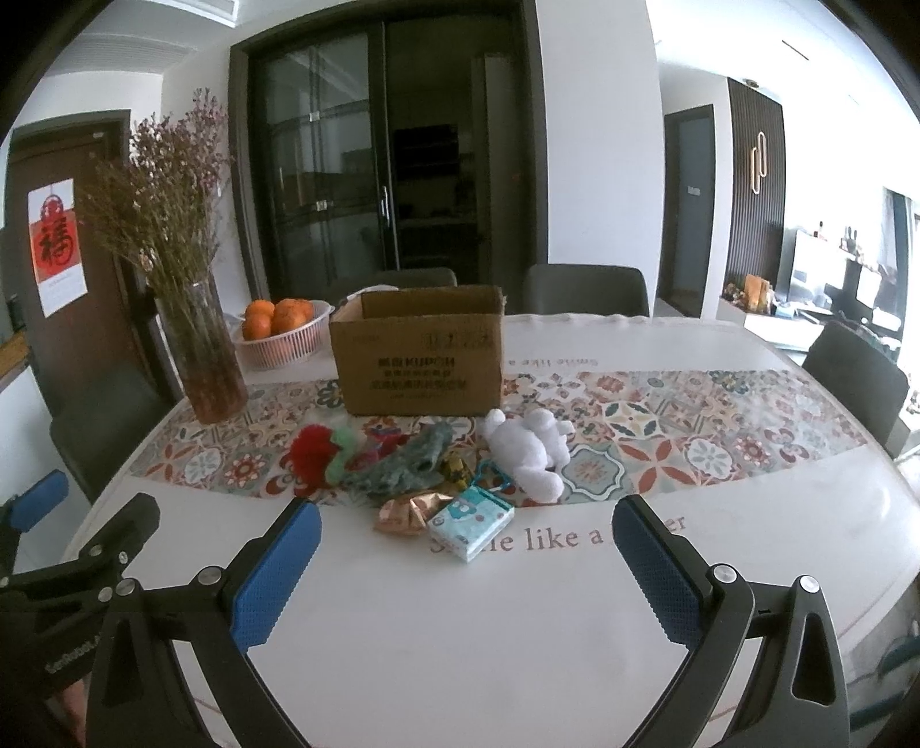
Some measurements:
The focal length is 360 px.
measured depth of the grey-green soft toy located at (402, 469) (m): 0.332
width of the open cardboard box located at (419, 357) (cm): 23.0
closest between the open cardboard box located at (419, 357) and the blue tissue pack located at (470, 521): blue tissue pack
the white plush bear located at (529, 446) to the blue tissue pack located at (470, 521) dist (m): 0.106
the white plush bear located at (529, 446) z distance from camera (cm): 37.5
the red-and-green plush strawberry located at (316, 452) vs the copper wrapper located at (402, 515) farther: red-and-green plush strawberry
